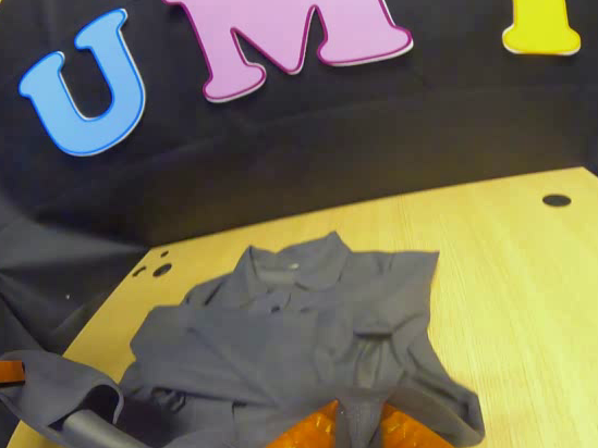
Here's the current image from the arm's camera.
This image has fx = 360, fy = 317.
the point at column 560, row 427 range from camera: 19 cm
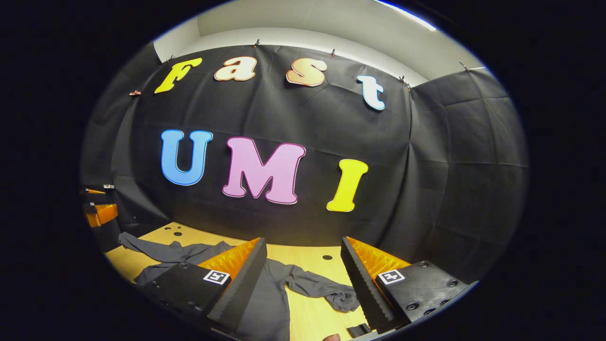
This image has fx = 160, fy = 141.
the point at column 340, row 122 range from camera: 71 cm
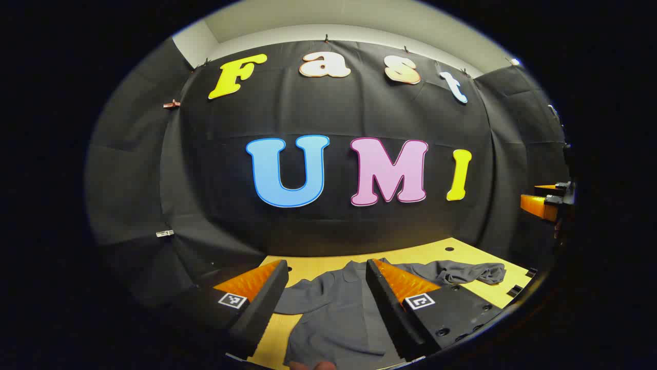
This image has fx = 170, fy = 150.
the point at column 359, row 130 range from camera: 61 cm
